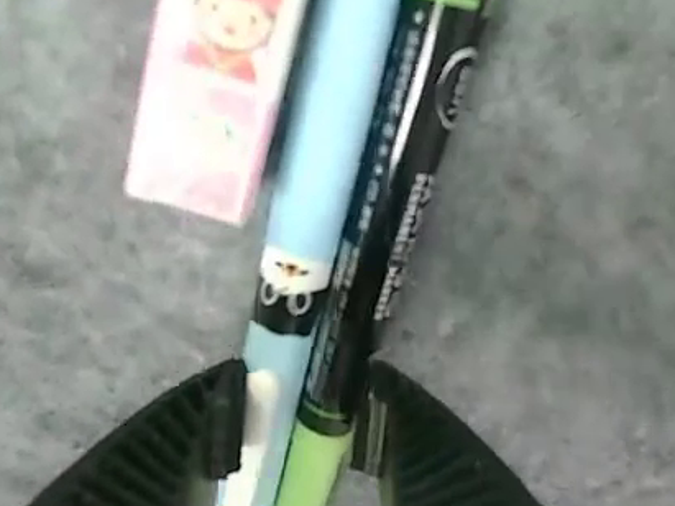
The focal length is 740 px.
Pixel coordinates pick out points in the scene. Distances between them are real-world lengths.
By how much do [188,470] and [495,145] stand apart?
0.06 metres

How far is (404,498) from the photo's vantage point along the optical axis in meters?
0.10

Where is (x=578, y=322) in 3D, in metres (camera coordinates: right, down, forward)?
(0.038, 0.011, 0.120)

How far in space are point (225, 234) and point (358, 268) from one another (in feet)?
0.07

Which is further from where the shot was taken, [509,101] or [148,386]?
[148,386]

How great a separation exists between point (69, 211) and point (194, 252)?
0.065ft

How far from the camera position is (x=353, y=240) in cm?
10.5

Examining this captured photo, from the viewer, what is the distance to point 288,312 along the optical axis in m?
0.11

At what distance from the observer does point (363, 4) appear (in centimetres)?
8.9

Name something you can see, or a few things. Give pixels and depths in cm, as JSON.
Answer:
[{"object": "blue pen", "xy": [327, 153], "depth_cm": 9.8}, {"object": "pink eraser", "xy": [230, 56], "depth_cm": 8.6}, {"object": "green marker", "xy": [417, 153], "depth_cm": 9.8}]

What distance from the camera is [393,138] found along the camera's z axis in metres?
0.10

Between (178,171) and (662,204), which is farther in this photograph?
(662,204)

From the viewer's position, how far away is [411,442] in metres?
0.11

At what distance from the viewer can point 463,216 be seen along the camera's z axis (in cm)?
11.2

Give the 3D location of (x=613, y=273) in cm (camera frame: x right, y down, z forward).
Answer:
(4.2, 0.3, 11.7)

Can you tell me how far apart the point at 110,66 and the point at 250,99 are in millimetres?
26

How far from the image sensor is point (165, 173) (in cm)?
9.2
